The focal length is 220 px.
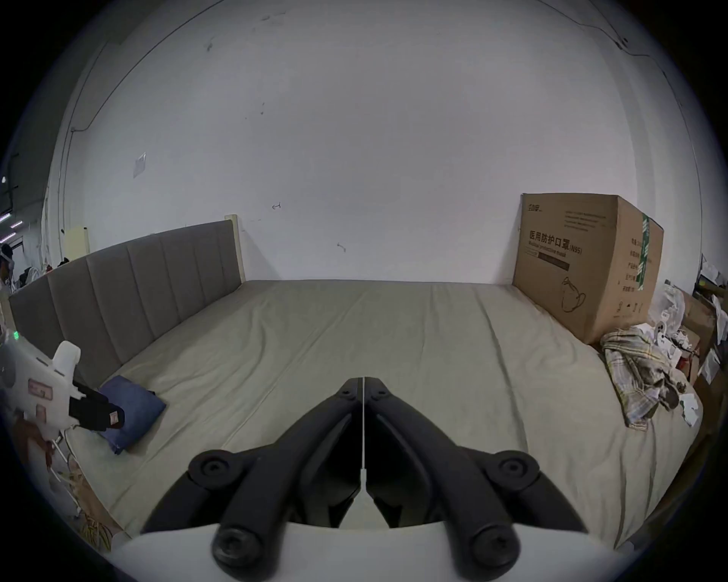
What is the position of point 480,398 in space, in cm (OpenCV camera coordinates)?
(23.0, 21.3, 35.3)

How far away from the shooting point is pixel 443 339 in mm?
557

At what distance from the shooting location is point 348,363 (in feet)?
1.566

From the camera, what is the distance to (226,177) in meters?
0.927

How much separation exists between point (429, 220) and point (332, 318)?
64.0 cm

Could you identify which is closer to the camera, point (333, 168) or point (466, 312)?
point (466, 312)

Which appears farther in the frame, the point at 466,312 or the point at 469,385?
the point at 466,312

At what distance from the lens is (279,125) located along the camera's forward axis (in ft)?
2.692

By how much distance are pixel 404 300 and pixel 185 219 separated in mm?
1412

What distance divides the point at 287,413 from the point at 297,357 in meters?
0.174

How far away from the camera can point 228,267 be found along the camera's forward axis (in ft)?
3.137

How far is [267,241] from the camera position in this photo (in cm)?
104.9

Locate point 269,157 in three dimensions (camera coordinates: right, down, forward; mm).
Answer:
(-480, -676, 887)

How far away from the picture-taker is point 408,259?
3.363ft

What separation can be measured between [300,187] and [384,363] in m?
0.886

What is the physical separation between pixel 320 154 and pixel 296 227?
379 mm

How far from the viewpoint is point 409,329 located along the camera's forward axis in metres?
0.618

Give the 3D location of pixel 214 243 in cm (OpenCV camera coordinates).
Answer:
(-70.3, -22.7, 83.7)

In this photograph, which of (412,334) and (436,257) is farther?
(436,257)

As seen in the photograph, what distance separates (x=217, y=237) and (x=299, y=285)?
0.478 metres

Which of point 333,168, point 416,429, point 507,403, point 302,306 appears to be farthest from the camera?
point 333,168

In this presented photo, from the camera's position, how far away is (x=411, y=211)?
0.943 meters

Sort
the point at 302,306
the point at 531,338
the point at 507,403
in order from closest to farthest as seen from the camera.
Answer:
1. the point at 507,403
2. the point at 531,338
3. the point at 302,306
